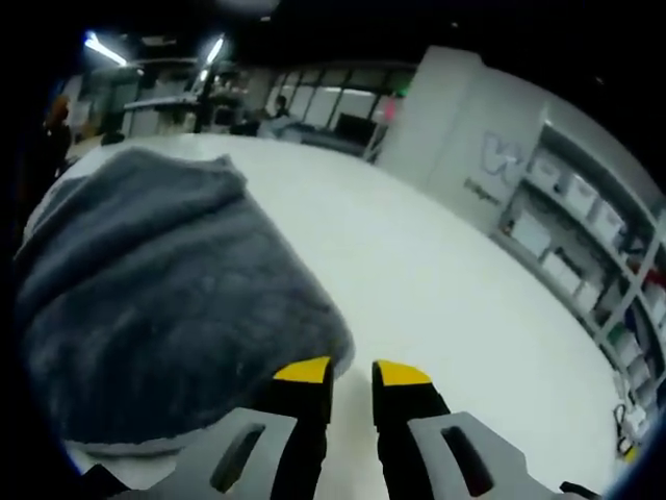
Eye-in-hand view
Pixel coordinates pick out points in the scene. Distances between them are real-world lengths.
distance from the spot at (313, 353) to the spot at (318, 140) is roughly 2.51 m
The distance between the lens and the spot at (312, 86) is 4.15 m.
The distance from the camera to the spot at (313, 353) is 0.12 m.
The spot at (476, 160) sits 2.03 m from the camera.
